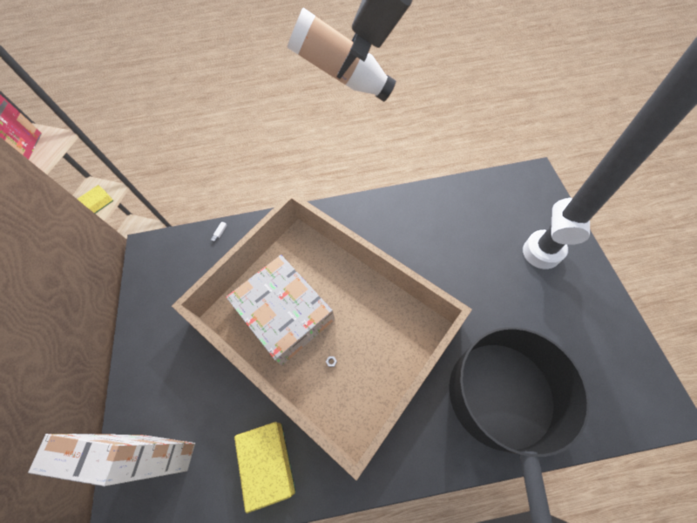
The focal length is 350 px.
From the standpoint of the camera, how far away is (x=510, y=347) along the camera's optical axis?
59.1 centimetres

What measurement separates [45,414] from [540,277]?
839mm

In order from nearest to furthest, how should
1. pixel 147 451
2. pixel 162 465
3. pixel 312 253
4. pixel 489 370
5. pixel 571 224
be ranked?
pixel 147 451 < pixel 162 465 < pixel 571 224 < pixel 489 370 < pixel 312 253

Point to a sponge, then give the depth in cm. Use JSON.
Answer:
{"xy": [264, 466], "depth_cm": 50.6}

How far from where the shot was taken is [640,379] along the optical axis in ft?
1.853

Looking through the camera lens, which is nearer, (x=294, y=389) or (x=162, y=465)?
(x=162, y=465)

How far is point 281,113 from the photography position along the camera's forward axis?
217.8 centimetres

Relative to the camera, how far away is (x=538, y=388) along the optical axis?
56.4 cm

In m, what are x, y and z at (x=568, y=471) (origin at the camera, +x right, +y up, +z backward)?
(0.789, -0.752, -1.248)

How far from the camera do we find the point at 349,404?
0.571 meters

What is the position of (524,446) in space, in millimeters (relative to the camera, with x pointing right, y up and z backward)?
(268, -281, -529)

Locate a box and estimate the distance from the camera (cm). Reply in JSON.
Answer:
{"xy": [110, 458], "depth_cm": 38.6}

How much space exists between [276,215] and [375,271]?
8.69 inches

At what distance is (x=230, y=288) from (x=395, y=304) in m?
0.321

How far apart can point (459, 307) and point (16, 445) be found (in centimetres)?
64.7

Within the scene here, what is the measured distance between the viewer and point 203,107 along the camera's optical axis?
7.374 feet

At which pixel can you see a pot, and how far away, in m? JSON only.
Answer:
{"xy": [521, 401], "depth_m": 0.557}

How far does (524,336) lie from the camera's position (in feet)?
1.756

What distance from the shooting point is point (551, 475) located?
1.245 metres

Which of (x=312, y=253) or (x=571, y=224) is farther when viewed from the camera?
(x=312, y=253)
